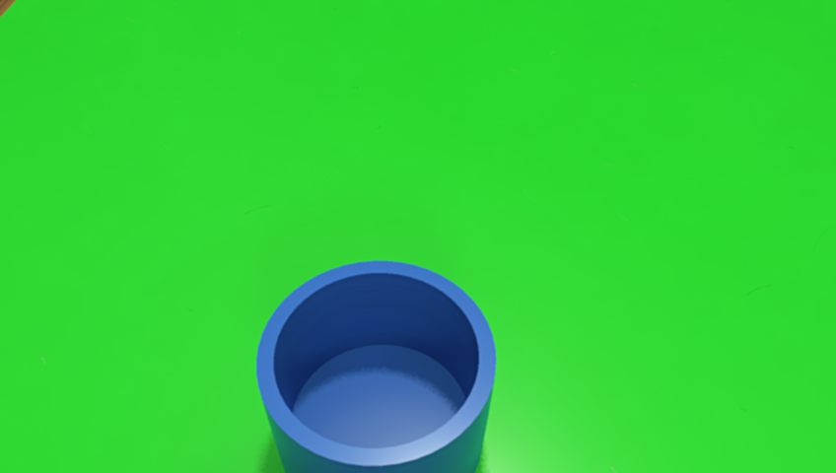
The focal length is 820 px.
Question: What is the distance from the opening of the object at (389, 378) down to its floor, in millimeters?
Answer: 40

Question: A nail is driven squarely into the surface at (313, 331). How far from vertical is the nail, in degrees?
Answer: 89

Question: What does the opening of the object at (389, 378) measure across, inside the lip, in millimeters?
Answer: 59

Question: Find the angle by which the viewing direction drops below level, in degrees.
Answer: 49

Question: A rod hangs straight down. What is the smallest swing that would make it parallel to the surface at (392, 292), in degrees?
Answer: 0

